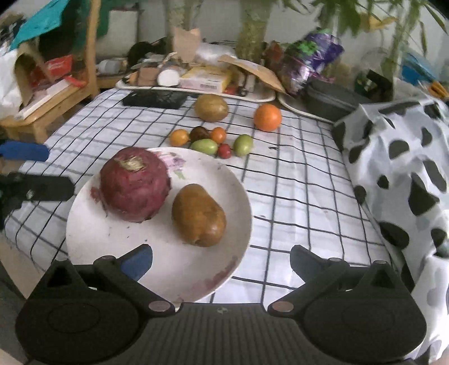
Q1. When painting this scene from back to front, would the brown pear be painted before the orange at pixel <267, 117>?
A: no B: yes
A1. A: no

Q2. Knock the orange at pixel <267, 117> into the brown pear: which way does the brown pear go on camera, right or left?
A: left B: right
A2. A: left

Q3. Of the orange at pixel <267, 117> or the brown pear, which one would someone be wrong to call the one on the right in this photo?
A: the brown pear B: the orange
A3. A: the brown pear

